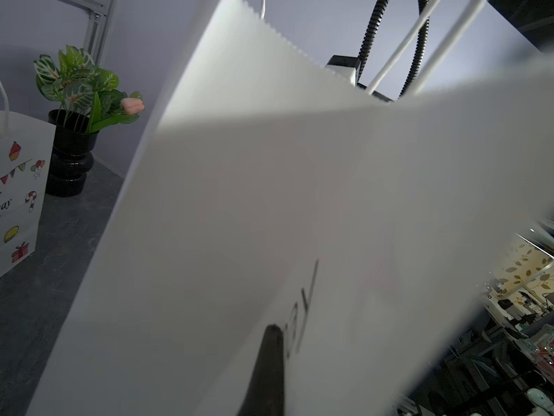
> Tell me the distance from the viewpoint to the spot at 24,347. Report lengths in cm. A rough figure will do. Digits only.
36
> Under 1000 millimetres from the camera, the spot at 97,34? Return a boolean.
True
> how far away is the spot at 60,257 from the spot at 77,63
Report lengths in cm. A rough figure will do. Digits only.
39
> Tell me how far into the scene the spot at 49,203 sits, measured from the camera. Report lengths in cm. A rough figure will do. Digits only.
55
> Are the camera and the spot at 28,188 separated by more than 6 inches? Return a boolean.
True
